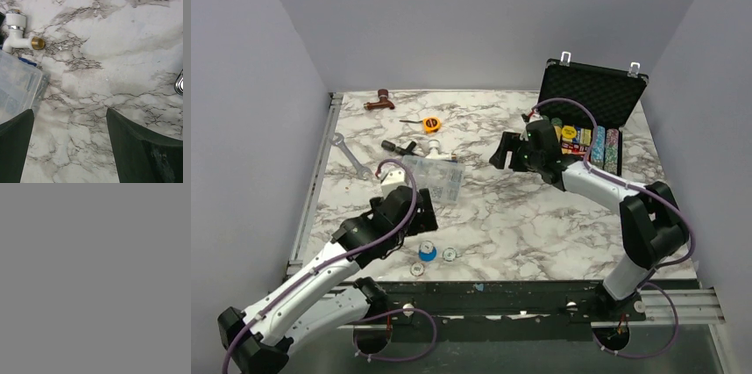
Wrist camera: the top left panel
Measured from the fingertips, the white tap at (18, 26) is 23.8 centimeters away.
